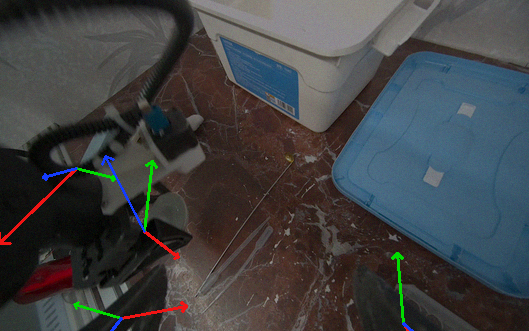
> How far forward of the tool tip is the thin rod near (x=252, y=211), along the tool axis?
That'd be 0.18 metres.
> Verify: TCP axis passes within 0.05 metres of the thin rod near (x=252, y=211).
no
